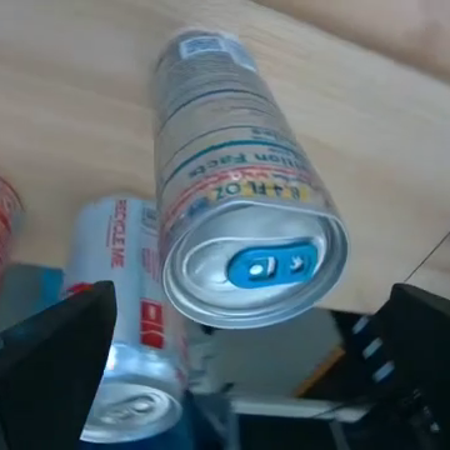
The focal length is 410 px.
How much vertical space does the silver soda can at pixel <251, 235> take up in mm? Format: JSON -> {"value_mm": 136}
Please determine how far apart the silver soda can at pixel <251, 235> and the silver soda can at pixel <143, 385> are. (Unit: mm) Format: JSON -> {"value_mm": 97}
